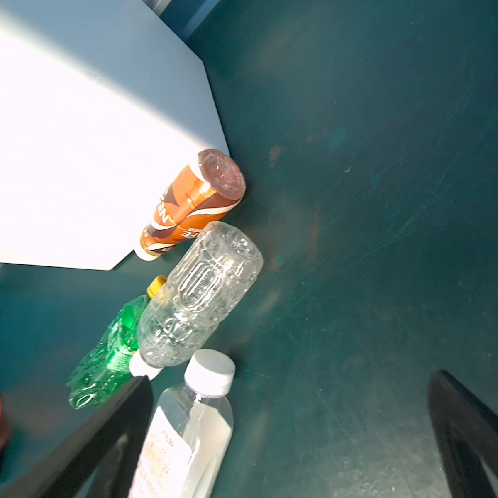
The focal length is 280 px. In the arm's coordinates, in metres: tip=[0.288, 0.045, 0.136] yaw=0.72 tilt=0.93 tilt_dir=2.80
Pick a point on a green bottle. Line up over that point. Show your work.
Green bottle: pixel (100, 374)
Spot straight below the gripper: (378, 355)
Offset right in the picture ≈ -0.280 m
Offset up in the picture ≈ -0.025 m
Picture right, in the arm's axes = (cos(yaw), sin(yaw)) = (cos(0.72), sin(0.72)) = (0.752, 0.659)
Picture up, in the arm's axes = (-sin(yaw), cos(yaw)) = (-0.659, 0.752)
Move = offset right · picture right + offset up · picture up = -0.280 · (0.752, 0.659) + (-0.025) · (-0.659, 0.752) = (-0.194, -0.203) m
Target = tip + move = (0.288, 0.045) + (-0.194, -0.203) = (0.094, -0.158) m
Length of the move = √((-0.194)² + (-0.203)²) = 0.281 m
Lined up to begin with (within 0.02 m)? 0.281 ≥ 0.02, so no
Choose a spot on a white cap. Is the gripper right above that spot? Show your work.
White cap: pixel (211, 367)
Spot straight below the gripper: (378, 355)
Offset right in the picture ≈ -0.132 m
Offset up in the picture ≈ -0.012 m
Picture right, in the arm's axes = (cos(yaw), sin(yaw)) = (cos(0.72), sin(0.72)) = (0.752, 0.659)
Picture up, in the arm's axes = (-sin(yaw), cos(yaw)) = (-0.659, 0.752)
Move = offset right · picture right + offset up · picture up = -0.132 · (0.752, 0.659) + (-0.012) · (-0.659, 0.752) = (-0.091, -0.096) m
Target = tip + move = (0.288, 0.045) + (-0.091, -0.096) = (0.197, -0.051) m
Length of the move = √((-0.091)² + (-0.096)²) = 0.132 m
Lined up (within 0.02 m)? 0.132 ≥ 0.02, so no
